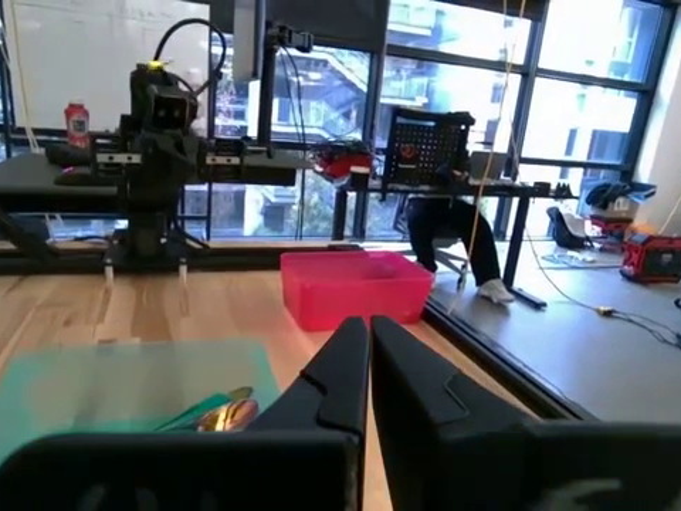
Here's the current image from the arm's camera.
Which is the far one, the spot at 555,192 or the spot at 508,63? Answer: That's the spot at 508,63.
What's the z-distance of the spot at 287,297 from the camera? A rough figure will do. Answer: 2ft.
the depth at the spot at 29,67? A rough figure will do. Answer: Around 9ft.
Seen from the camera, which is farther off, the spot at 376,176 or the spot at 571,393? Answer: The spot at 376,176 sits farther back.
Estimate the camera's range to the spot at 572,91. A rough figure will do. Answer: Roughly 14ft.
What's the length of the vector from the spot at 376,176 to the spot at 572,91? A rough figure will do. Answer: roughly 9ft
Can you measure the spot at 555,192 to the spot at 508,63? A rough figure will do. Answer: Somewhere around 5ft.
